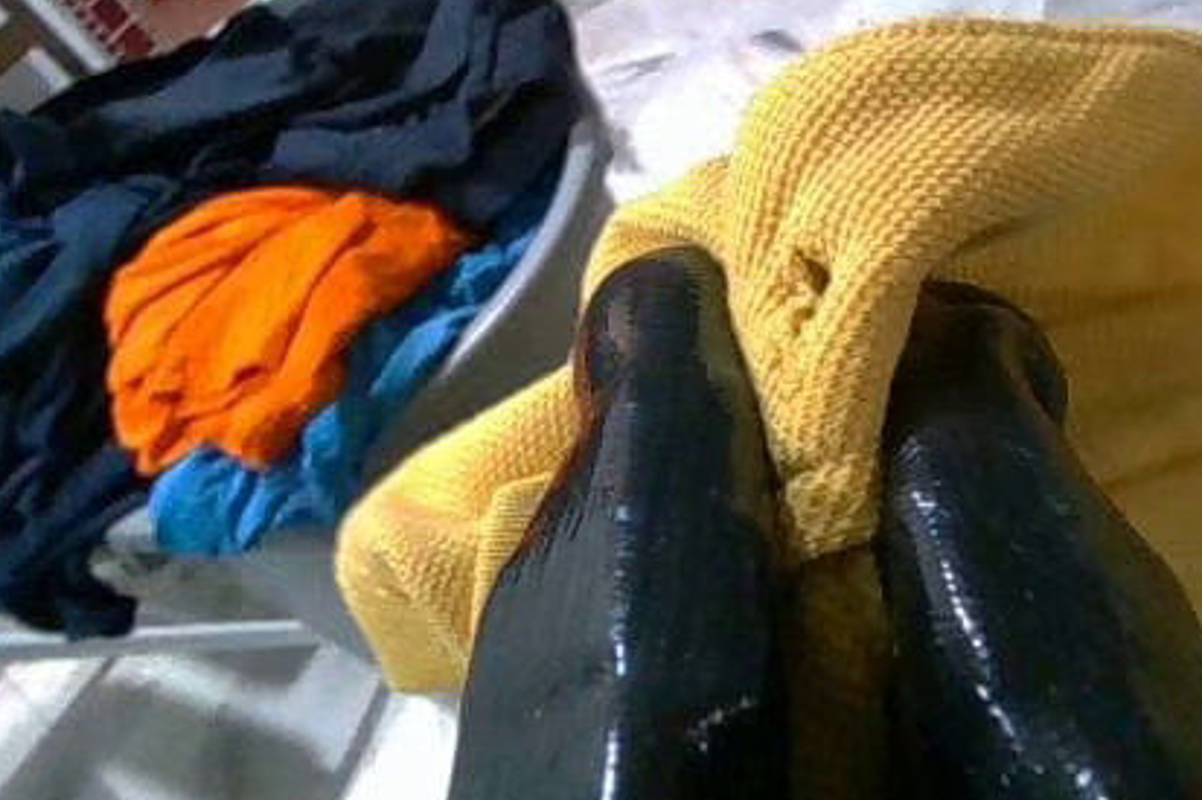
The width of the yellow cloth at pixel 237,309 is 156 mm.
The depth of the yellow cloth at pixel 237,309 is 562 mm.
